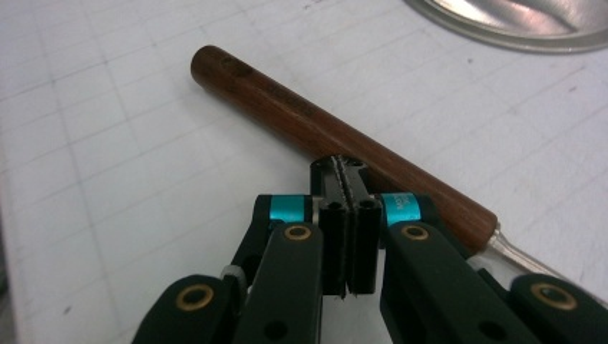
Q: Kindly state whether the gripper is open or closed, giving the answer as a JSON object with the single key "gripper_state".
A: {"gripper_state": "closed"}
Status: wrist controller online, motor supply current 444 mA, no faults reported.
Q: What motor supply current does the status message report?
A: 444 mA
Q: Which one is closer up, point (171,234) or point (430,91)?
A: point (171,234)
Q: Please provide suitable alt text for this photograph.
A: A dark robotic gripper is positioned over a brown-handled utensil lying on a white surface with faint grid lines.
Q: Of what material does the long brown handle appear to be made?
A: The long brown handle appears to be made of wood.
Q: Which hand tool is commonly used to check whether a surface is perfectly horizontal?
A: A spirit level
